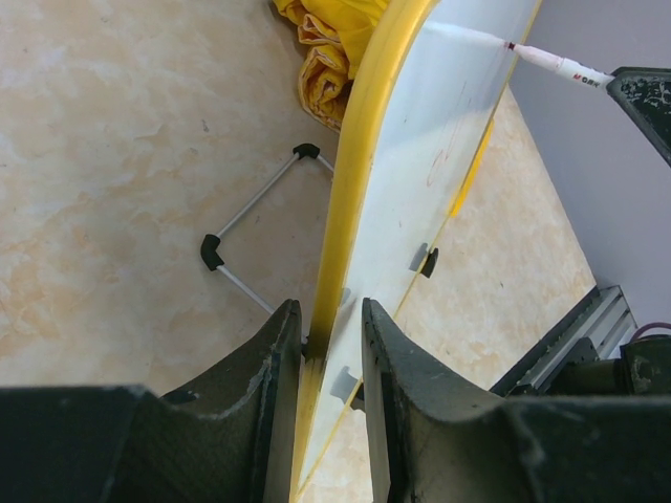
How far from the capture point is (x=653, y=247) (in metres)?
0.730

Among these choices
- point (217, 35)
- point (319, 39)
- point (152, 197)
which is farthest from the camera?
point (319, 39)

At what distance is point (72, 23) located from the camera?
30.1cm

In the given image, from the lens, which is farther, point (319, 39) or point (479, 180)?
point (479, 180)

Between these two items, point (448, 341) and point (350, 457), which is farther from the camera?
point (448, 341)

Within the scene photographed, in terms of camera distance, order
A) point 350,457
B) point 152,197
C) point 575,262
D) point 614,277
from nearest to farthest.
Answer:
point 152,197 < point 350,457 < point 575,262 < point 614,277

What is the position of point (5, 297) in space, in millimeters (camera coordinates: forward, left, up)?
(232, 172, -24)

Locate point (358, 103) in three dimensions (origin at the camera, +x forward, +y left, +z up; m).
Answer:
(0.095, -0.005, 0.031)

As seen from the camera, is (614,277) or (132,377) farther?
(614,277)

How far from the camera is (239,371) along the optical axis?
0.282 feet

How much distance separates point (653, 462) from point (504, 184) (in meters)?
0.652

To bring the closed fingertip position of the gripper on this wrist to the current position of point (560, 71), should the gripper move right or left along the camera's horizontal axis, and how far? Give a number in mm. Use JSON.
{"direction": "right", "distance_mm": 135}

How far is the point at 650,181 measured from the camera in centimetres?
71.2

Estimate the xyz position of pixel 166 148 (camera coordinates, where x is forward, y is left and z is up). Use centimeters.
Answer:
(31.7, 11.9, 7.3)

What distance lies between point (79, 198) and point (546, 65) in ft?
0.957

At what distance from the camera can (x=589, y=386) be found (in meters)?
0.524

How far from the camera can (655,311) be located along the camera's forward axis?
2.458ft

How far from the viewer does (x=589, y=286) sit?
2.368ft

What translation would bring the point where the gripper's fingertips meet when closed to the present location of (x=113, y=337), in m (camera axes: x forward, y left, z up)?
(0.110, 0.127, -0.031)

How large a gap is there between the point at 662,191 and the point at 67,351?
816mm

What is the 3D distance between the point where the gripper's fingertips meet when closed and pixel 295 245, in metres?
0.220

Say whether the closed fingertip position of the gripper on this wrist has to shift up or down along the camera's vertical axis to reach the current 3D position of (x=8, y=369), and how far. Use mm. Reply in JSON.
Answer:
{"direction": "down", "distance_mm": 40}

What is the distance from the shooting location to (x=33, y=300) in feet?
0.785

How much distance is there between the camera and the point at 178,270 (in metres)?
0.297

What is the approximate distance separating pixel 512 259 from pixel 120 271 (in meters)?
0.475

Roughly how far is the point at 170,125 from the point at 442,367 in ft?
0.973

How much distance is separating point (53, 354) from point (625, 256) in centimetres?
82.5
